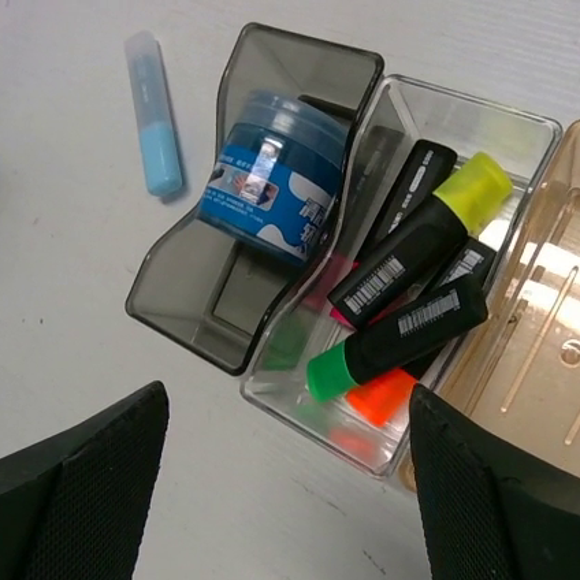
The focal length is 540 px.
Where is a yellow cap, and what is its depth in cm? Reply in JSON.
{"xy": [475, 192], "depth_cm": 25.9}
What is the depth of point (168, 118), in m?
0.349
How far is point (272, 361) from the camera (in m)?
0.268
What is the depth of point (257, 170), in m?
0.253
